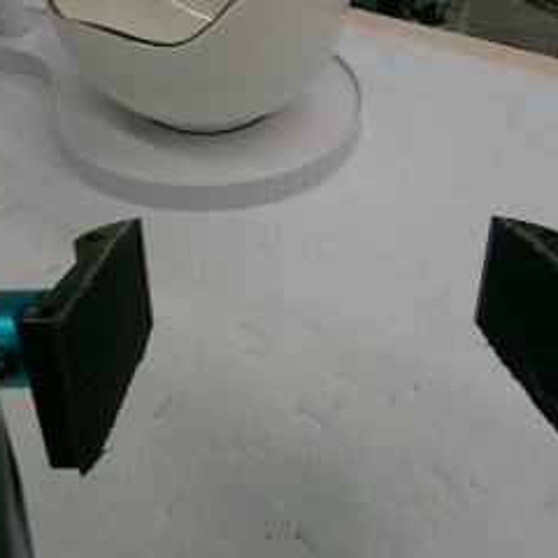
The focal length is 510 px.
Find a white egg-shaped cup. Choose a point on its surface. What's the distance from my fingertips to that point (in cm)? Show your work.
Where the fingertips would meet: pixel (313, 308), depth ≈ 11.2 cm
White egg-shaped cup: pixel (203, 63), depth ≈ 19.6 cm
Forward = object depth − fingertip depth = 19.6 − 11.2 = 8.4 cm
Right of the fingertips ≈ -3.6 cm
Down from the fingertips ≈ -9.0 cm
Total distance = √(forward² + right² + down²) = √(8.4² + (-3.6)² + (-9.0)²) = 12.8 cm
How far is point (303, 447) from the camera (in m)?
0.159
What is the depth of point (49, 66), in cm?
28.5
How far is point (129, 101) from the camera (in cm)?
22.2
